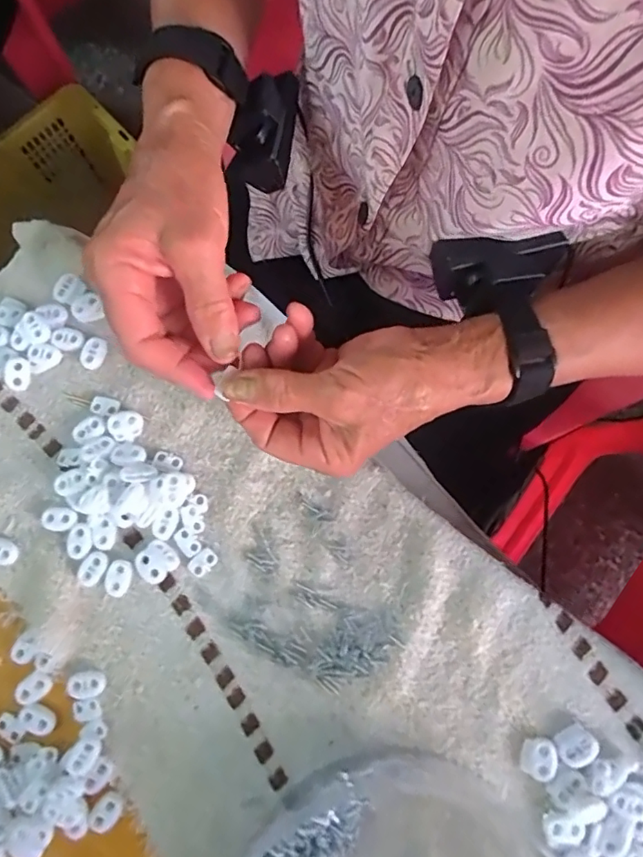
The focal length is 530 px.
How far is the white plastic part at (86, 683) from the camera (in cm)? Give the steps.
Edges: (66, 685), (105, 685)
Real size ≈ 2.4 cm
Size in the image = 105 - 66 = 39 px
Depth = focal length * real size / size in the image = 530 * 2.4 / 39 = 32.6 cm
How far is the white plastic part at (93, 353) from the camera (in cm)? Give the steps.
Edges: (93, 336), (93, 370)
Real size ≈ 2.3 cm
Size in the image = 370 - 336 = 34 px
Depth = focal length * real size / size in the image = 530 * 2.3 / 34 = 35.9 cm
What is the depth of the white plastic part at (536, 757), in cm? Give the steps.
Edges: (538, 737), (539, 782)
Real size ≈ 2.6 cm
Size in the image = sqrt((539 - 538)^2 + (782 - 737)^2) = 45 px
Depth = focal length * real size / size in the image = 530 * 2.6 / 45 = 30.6 cm
